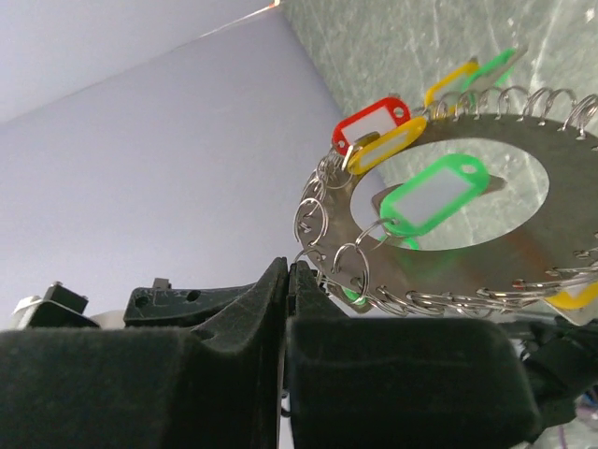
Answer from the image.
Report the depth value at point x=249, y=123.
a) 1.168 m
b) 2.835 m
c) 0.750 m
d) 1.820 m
c
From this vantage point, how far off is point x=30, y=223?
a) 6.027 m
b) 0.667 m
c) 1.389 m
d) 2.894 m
b
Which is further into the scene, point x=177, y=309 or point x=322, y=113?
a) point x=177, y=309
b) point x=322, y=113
b
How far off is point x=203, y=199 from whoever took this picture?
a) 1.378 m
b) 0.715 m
b
